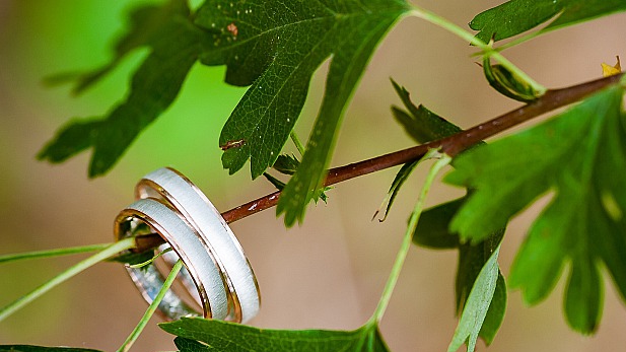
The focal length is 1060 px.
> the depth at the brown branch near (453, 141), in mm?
128
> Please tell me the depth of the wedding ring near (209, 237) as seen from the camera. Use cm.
13.7
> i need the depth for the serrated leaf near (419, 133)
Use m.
0.155
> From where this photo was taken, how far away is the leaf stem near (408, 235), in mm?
120
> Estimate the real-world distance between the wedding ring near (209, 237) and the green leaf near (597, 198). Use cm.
5.3
